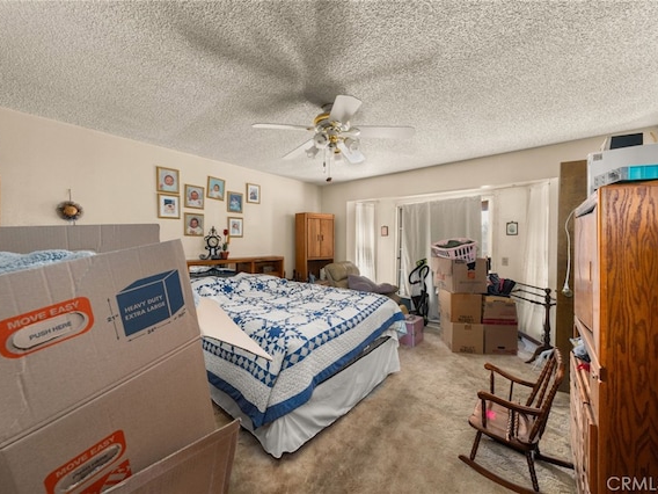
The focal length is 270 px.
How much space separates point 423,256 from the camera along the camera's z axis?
15.0ft

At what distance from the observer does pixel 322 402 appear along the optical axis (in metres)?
1.94

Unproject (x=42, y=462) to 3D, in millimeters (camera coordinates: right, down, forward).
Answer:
(-432, 323, 383)

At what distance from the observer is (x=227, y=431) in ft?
1.87

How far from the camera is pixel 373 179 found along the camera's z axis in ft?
16.1

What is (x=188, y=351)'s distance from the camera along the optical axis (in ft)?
1.97

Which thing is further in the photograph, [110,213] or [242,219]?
[242,219]

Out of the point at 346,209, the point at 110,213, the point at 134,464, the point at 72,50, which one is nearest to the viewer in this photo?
the point at 134,464

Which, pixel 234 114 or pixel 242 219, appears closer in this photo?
pixel 234 114

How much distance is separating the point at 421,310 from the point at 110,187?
4386mm

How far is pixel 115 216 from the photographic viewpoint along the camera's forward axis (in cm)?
288

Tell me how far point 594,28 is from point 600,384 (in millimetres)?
1807

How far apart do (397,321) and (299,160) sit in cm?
247

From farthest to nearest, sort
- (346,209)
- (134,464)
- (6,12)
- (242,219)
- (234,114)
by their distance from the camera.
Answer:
1. (346,209)
2. (242,219)
3. (234,114)
4. (6,12)
5. (134,464)

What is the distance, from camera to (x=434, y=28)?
4.89 feet

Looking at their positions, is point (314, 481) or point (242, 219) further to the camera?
point (242, 219)

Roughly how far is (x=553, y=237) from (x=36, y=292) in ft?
14.7

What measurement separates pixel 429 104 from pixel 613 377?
211cm

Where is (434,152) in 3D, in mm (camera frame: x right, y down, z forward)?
(1362, -1226, 3570)

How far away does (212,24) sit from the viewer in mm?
1396

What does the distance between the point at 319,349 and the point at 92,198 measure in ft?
9.31

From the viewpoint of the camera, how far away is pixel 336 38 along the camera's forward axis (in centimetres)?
151

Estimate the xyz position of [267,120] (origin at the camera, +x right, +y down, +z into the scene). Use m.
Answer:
(-0.59, -1.19, 2.50)
